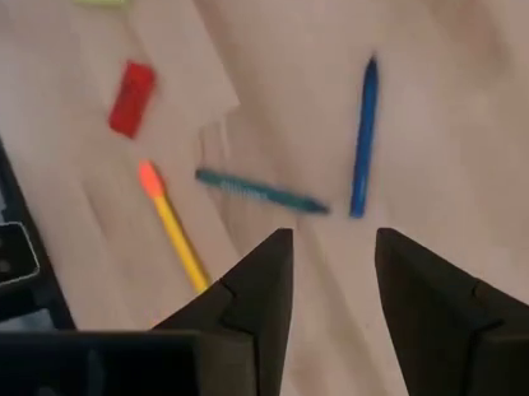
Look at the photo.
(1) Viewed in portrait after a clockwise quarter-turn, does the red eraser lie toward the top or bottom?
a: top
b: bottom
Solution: a
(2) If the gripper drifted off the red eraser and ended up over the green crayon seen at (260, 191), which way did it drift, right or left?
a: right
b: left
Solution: a
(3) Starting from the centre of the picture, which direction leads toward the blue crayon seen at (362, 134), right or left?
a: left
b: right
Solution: b
